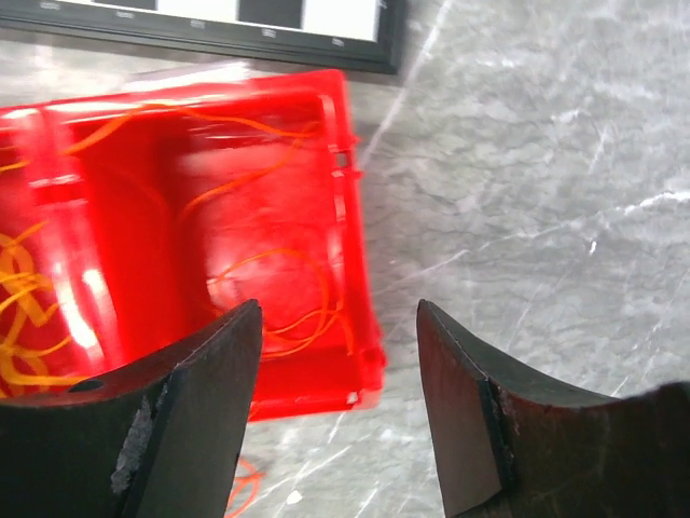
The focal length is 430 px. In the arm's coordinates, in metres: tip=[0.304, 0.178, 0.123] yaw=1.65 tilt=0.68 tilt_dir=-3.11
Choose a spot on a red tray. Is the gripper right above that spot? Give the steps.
Red tray: pixel (188, 202)
Spot straight below the gripper: (339, 279)
Gap right in the picture ≈ -0.088 m
Gap up in the picture ≈ 0.030 m
Picture right, in the arm's axes = (cos(yaw), sin(yaw)) = (cos(1.65), sin(1.65)) = (-0.079, 0.997)
Picture up, in the arm's axes = (-sin(yaw), cos(yaw)) = (-0.997, -0.079)
Move = gap right * picture right + gap up * picture up = -0.088 * (-0.079, 0.997) + 0.030 * (-0.997, -0.079) = (-0.023, -0.090) m
New position = tip + move = (0.304, 0.178) + (-0.023, -0.090) = (0.281, 0.088) m
Distance to move = sqrt((-0.023)^2 + (-0.090)^2) = 0.093 m
Lined up (within 0.02 m)? 0.093 >= 0.02, so no
